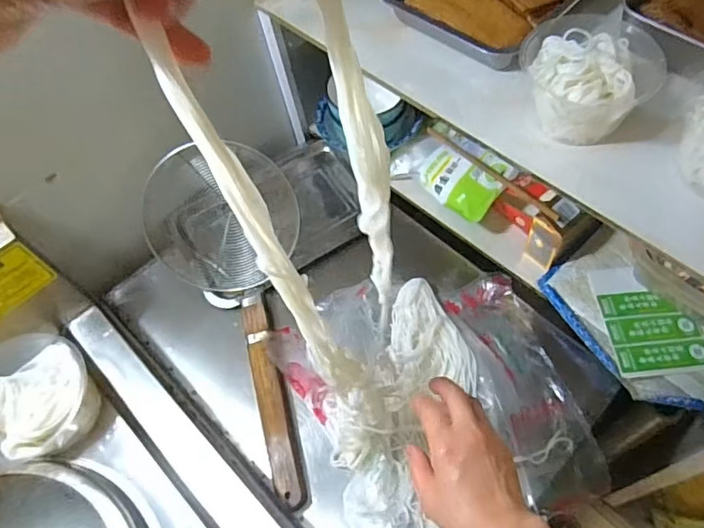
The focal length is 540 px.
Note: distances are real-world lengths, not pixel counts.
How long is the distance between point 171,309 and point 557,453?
55.4 cm

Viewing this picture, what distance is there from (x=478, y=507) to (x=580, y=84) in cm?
40.5

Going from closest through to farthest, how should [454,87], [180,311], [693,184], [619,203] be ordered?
1. [693,184]
2. [619,203]
3. [454,87]
4. [180,311]

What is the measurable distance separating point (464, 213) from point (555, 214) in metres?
0.142

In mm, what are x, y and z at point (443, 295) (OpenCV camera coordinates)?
(134, 46, 767)

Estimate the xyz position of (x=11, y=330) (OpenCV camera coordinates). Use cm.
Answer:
(-39.0, 7.6, 67.2)

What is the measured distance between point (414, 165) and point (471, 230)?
0.138 meters

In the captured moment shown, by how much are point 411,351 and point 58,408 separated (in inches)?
15.71

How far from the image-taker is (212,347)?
79.0cm

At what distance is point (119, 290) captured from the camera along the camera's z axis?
83.2 centimetres

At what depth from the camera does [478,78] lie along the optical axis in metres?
0.622

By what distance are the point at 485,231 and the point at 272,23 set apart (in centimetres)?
42.1

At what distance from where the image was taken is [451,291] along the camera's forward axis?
769 millimetres

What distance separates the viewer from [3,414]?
1.988ft

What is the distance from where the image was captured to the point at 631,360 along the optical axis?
0.641 meters

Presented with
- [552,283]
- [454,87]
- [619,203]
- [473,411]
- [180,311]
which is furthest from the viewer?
[180,311]

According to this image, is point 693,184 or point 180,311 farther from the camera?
point 180,311

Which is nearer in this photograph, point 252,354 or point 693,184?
point 693,184

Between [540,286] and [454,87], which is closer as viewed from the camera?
[454,87]

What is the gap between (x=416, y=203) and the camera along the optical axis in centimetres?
82.3

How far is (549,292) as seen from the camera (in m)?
0.703

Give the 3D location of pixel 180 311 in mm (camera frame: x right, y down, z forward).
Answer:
(-239, 67, 799)

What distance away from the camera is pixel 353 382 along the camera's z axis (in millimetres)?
482
